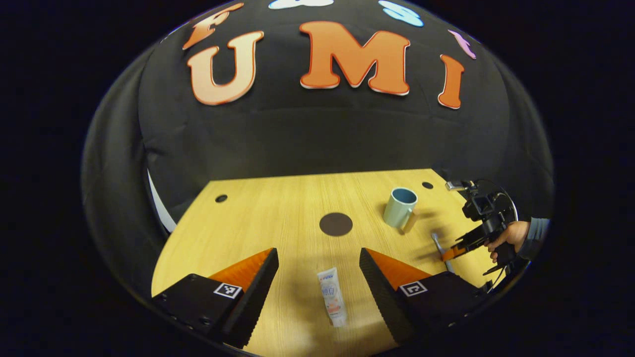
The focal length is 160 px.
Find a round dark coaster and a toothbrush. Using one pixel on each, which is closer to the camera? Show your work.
Round dark coaster: at (336, 224), depth ≈ 42.1 cm
Toothbrush: at (441, 251), depth ≈ 27.8 cm
Depths: 27.8 < 42.1
Closer: toothbrush
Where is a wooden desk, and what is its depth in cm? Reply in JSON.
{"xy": [268, 218], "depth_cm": 44.3}
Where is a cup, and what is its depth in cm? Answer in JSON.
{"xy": [400, 208], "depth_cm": 35.8}
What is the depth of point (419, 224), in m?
0.384
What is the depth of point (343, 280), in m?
0.274
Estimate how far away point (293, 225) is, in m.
0.420
